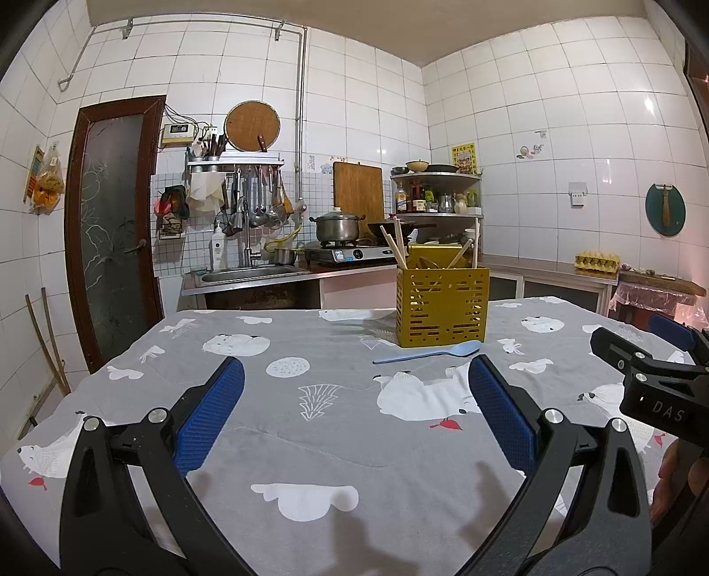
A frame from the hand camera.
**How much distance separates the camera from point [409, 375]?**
About 0.343 metres

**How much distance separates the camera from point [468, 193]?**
About 2.016 metres

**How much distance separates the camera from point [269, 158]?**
About 1.486 metres

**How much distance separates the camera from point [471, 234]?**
About 1.963 metres

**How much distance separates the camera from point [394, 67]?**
About 1.976 metres

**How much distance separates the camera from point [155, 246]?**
About 1.242 metres

